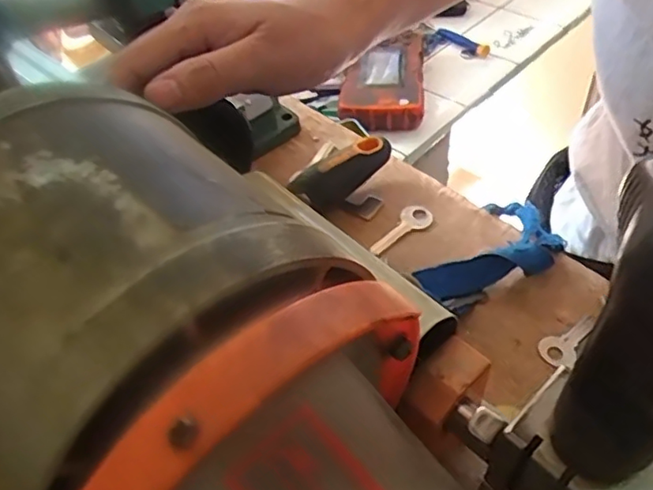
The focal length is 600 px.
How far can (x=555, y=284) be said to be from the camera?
1.092ft

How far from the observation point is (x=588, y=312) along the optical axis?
317 millimetres

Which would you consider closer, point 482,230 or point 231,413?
point 231,413

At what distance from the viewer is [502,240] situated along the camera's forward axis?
35.7 centimetres

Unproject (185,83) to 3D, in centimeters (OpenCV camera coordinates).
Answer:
(-5.5, -6.4, 23.6)

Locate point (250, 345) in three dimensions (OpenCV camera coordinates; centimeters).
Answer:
(-1.4, 1.9, 11.1)

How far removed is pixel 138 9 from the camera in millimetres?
329

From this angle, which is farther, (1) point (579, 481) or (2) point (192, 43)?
(2) point (192, 43)

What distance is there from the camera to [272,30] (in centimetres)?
24.9

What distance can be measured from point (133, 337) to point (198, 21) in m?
0.173

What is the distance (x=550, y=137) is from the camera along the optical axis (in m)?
1.160

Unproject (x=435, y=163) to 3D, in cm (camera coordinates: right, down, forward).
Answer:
(13.6, -10.1, 73.8)

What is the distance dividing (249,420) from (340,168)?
0.276 meters

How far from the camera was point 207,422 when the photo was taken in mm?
103

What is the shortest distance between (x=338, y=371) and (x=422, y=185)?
0.967 feet

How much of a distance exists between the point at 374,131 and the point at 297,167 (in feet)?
0.962

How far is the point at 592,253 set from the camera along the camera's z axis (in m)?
0.348

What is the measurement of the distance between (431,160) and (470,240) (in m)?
0.381

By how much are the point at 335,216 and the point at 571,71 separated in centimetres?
92.2

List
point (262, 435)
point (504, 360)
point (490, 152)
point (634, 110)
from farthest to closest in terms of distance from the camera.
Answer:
point (490, 152), point (504, 360), point (634, 110), point (262, 435)

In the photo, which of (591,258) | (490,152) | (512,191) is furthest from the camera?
(512,191)

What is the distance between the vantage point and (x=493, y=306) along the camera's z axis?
12.82 inches

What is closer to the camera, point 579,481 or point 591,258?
point 579,481
